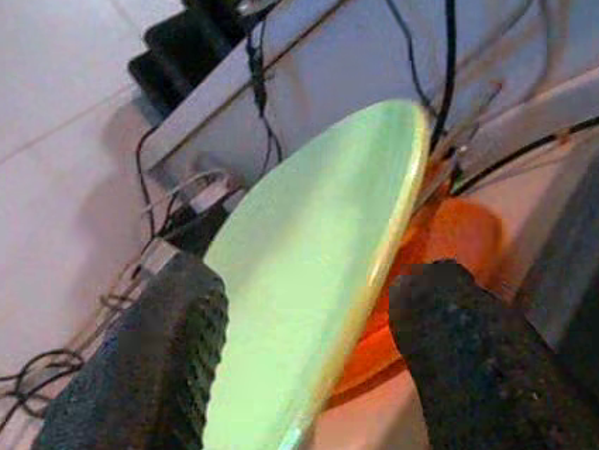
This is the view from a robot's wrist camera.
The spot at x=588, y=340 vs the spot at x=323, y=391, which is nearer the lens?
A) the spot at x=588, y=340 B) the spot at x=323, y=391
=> B
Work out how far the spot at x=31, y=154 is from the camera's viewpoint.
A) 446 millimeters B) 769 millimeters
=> B
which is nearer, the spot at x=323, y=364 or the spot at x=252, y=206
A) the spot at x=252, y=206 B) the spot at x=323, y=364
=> B
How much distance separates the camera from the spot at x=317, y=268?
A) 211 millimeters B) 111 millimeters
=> A
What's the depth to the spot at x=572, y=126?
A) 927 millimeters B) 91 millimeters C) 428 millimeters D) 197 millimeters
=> C
